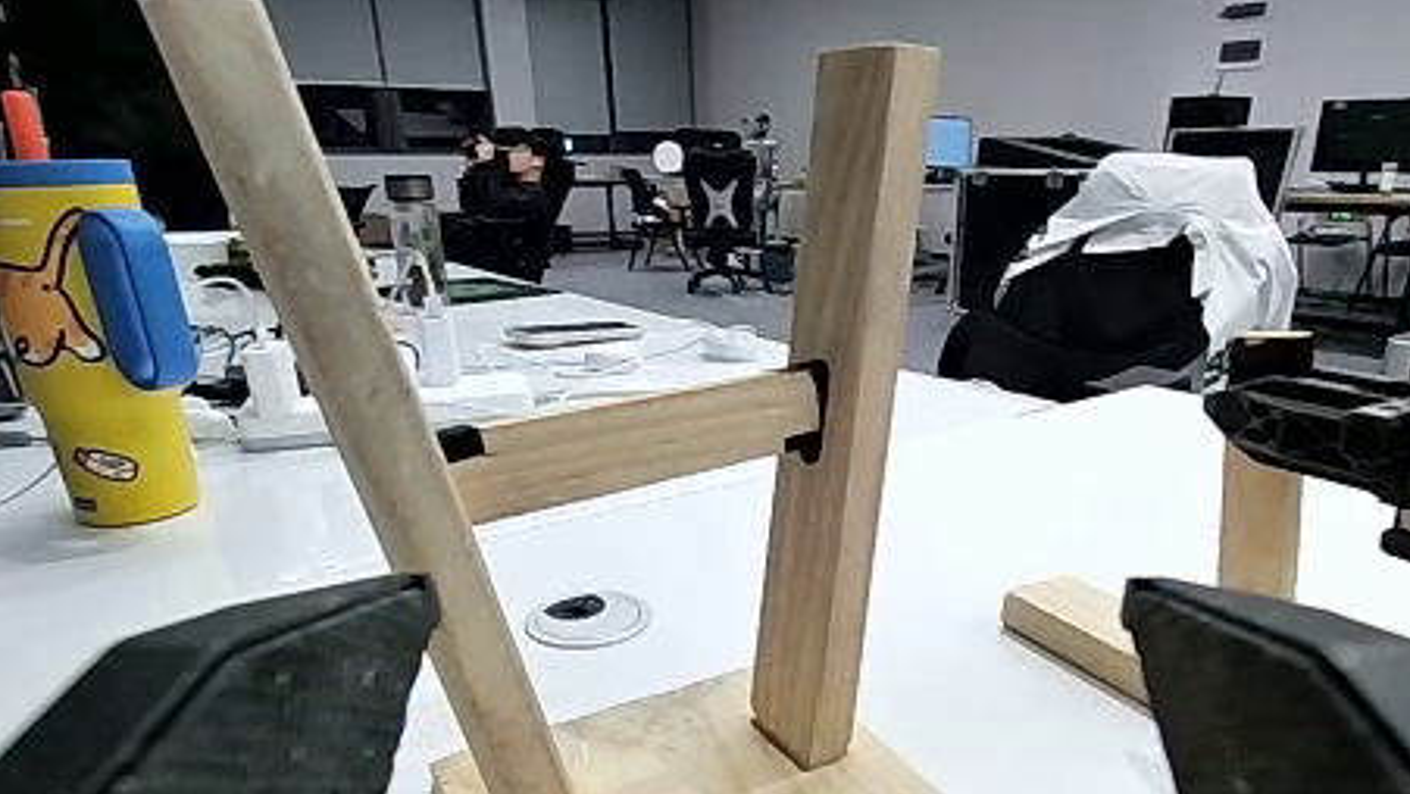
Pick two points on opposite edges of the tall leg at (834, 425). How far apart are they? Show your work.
Physical span ≈ 20.5 cm
Opposite edges: (793, 756), (881, 49)
Apparent span = √((881 − 793)² + (756 − 49)²) = 712 px
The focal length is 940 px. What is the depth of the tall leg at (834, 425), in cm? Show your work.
Depth = focal length × physical span ÷ apparent span = 940 × 20.5 ÷ 712 = 27.1 cm
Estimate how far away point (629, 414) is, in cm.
25.0
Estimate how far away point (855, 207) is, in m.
0.26
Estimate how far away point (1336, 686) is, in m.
0.06
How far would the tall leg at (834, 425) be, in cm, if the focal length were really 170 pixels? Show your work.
Depth = focal length × physical span ÷ apparent span = 170 × 20.5 ÷ 712 = 4.9 cm
